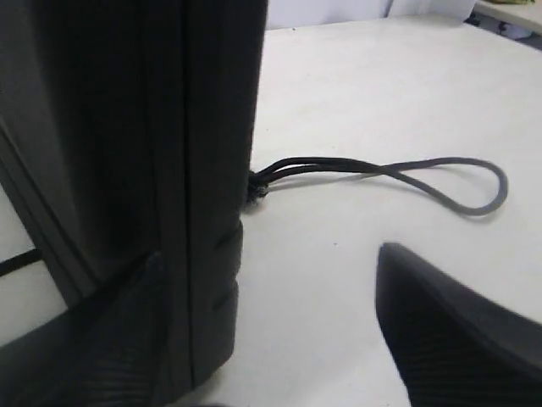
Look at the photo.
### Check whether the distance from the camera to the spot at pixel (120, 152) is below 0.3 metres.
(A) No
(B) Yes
(B)

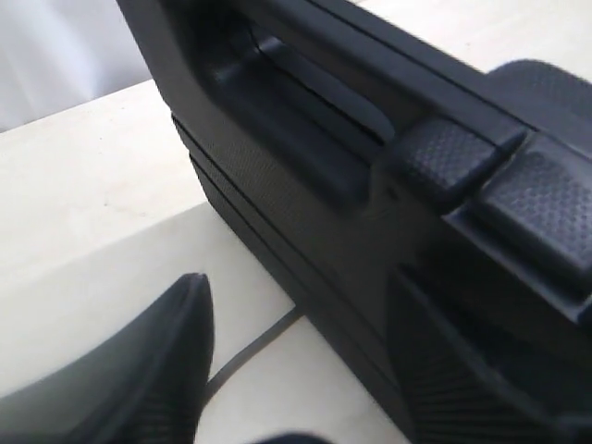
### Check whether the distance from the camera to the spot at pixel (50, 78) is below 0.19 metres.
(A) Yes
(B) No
(B)

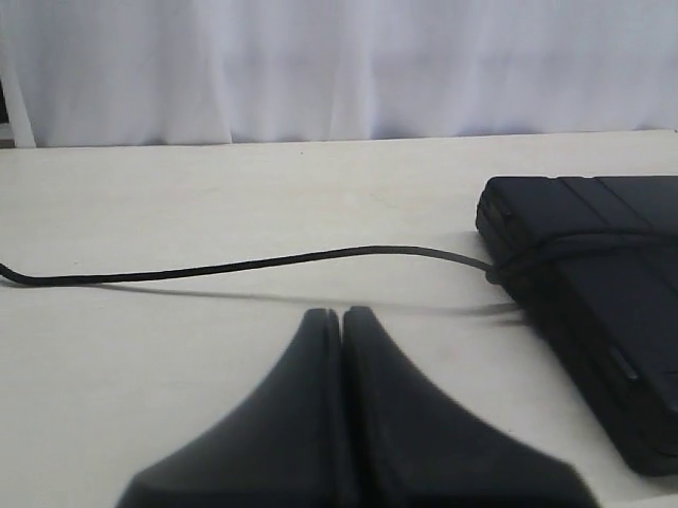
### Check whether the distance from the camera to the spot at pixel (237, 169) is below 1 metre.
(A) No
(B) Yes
(B)

